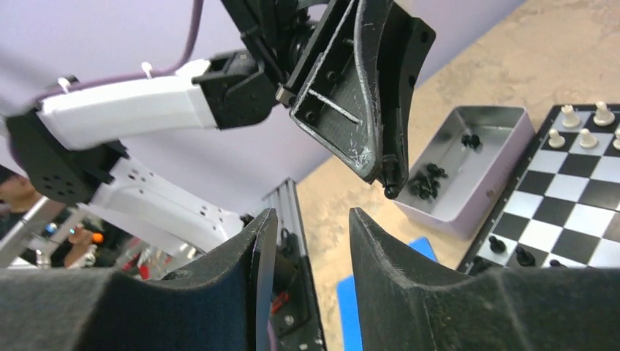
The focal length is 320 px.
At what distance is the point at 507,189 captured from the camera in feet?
1.299

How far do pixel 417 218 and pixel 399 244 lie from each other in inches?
14.85

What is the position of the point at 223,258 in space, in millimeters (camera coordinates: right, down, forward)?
(-25, 21, 85)

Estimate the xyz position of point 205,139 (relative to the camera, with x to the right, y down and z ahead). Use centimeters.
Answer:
(-24.7, -9.3, 71.1)

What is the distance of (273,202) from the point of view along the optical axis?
2.611ft

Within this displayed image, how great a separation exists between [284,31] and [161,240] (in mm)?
716

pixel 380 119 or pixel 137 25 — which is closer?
pixel 380 119

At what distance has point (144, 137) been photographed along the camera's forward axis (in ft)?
2.243

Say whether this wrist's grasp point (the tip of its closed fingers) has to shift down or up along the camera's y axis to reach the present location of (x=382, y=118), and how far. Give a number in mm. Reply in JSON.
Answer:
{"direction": "up", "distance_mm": 53}

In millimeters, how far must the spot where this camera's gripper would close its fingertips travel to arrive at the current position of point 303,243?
485

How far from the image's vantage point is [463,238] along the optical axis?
40.8cm

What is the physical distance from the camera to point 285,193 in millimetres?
775

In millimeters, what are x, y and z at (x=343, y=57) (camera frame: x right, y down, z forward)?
(18, -80, 205)

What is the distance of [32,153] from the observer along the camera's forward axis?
0.335 meters

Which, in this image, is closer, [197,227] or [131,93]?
[131,93]

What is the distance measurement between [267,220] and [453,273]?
7.1 cm

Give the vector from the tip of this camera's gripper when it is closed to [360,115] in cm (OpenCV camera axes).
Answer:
(2.7, -5.2, 3.1)

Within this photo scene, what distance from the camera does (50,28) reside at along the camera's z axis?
546 mm

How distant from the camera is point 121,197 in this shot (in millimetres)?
396

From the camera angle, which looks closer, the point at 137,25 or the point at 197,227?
the point at 197,227

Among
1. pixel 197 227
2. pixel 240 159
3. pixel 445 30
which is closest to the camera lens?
pixel 197 227

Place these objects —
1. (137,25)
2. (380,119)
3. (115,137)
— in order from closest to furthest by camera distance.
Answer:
(380,119) < (115,137) < (137,25)

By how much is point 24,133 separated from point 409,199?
0.484 m

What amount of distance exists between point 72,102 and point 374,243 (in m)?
0.364

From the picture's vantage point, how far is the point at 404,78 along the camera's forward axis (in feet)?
0.666

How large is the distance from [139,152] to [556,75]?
793 mm

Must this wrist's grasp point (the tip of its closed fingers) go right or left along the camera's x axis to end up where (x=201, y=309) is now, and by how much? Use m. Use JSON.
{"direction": "left", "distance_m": 0.017}
